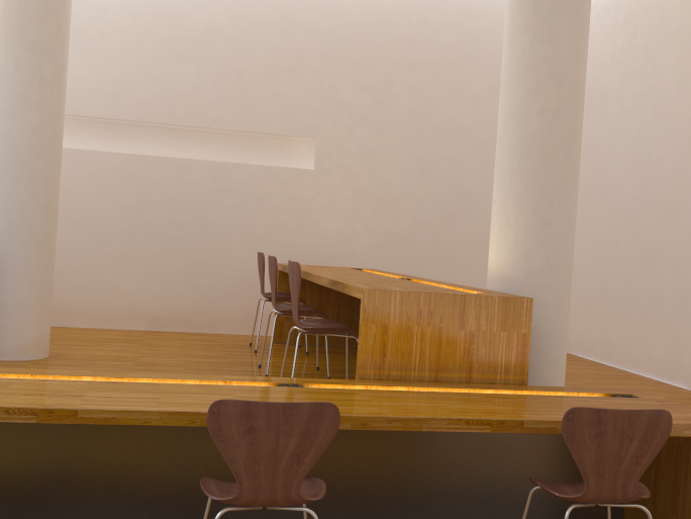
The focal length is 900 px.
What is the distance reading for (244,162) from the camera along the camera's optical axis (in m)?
7.49

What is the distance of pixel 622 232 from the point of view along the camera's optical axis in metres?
6.74

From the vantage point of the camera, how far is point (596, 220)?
7.18 m

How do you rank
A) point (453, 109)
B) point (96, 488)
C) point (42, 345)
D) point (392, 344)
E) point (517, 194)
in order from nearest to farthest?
point (96, 488)
point (392, 344)
point (517, 194)
point (42, 345)
point (453, 109)

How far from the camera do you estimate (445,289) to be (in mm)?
4136

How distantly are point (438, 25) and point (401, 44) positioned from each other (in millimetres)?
367

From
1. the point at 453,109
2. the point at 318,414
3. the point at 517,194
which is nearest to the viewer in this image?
the point at 318,414

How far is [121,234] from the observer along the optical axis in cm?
711

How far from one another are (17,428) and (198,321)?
12.4ft

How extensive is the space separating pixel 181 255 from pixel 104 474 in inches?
150

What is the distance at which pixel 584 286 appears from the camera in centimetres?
732

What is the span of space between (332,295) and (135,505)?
3.51m

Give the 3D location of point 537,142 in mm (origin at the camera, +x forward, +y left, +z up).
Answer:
(4340, -940, 573)

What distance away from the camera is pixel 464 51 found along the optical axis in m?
7.59

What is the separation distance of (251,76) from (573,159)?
11.7 feet

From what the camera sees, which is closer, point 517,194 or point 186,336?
point 517,194

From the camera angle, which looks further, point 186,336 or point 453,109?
point 453,109

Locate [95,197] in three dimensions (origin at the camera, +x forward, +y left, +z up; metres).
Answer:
(7.06, 1.95, 0.48)

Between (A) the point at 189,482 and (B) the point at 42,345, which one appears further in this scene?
(B) the point at 42,345

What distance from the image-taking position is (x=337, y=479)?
3.69 metres

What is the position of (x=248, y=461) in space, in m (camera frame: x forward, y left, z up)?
(2.62, 0.28, -0.59)

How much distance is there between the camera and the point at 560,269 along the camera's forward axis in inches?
172

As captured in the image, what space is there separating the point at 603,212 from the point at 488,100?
1.41 meters
